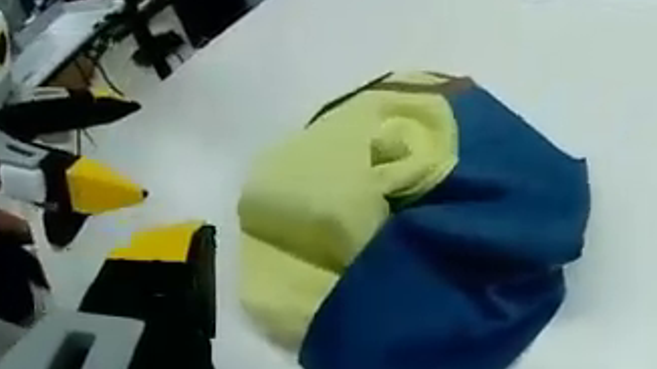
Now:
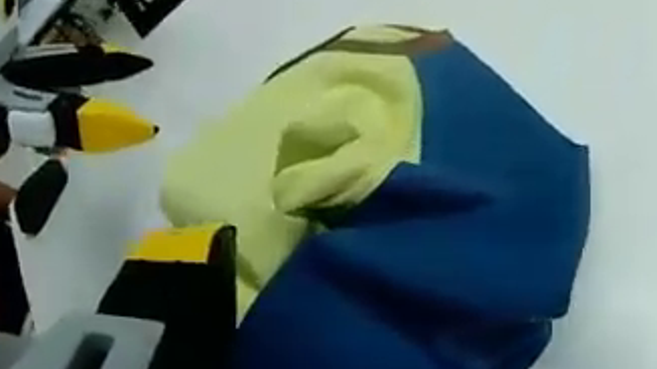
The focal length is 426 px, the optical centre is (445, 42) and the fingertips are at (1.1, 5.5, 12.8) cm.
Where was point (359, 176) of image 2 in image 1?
[428, 173]
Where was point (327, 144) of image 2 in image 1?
[392, 155]
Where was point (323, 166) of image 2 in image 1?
[401, 166]
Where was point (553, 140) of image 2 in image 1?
[557, 156]
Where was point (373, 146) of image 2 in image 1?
[425, 159]
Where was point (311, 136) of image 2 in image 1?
[383, 148]
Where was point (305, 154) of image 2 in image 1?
[383, 159]
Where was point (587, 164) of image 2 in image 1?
[586, 171]
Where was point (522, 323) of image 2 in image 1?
[546, 274]
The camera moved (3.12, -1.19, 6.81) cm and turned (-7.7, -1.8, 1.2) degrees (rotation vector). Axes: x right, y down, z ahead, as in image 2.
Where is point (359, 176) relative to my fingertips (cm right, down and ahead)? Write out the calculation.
Same point in image 1: (428, 173)
Lens distortion: small
With the camera's turn undone = (428, 173) rotated by (7.7, 1.8, -1.2) degrees = (444, 113)
Shift in x = 444 − 359 = 85 px
Pixels from centre = 444 − 445 = -1 px
Depth = (focal length × move right − pixels from centre × move ahead) ÷ shift = (426 × 3.12 − (-1) × 6.81) ÷ 85 = (1329.12 − (-6.81)) ÷ 85 = 1335.93 ÷ 85 = 15.7 cm
Right of the camera ≈ -3.3 cm
Down from the camera ≈ 5.2 cm
Offset = (right, down, depth) − fingertips = (-3.3, 5.2, 15.7) − (1.1, 5.5, 12.8) = (-4.4, -0.3, 2.9) cm
Would closing now pinch that exact spot? no
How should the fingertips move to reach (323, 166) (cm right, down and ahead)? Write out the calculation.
Same point in image 1: (401, 166)
Lens distortion: small
With the camera's turn undone = (401, 166) rotated by (7.7, 1.8, -1.2) degrees = (418, 106)
Shift in x = 418 − 323 = 95 px
Pixels from centre = 418 − 445 = -27 px
Depth = (focal length × move right − pixels from centre × move ahead) ÷ shift = (426 × 3.12 − (-27) × 6.81) ÷ 95 = (1329.12 − (-183.87)) ÷ 95 = 1512.99 ÷ 95 = 15.9 cm
Right of the camera ≈ -4.8 cm
Down from the camera ≈ 4.9 cm
Offset = (right, down, depth) − fingertips = (-4.8, 4.9, 15.9) − (1.1, 5.5, 12.8) = (-5.9, -0.6, 3.1) cm
Would closing now pinch that exact spot? no
